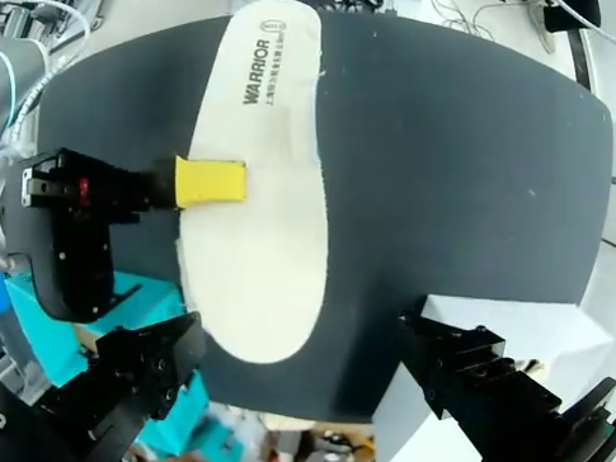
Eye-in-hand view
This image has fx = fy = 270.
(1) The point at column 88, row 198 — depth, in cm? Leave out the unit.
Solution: 11.0
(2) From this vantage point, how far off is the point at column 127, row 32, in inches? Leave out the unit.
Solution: 34.1
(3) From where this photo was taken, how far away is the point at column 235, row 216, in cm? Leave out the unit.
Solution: 14.6
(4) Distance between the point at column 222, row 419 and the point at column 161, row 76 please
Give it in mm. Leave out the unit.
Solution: 1715
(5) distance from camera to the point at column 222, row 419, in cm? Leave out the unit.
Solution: 128.1
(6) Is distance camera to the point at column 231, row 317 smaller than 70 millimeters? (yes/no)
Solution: no
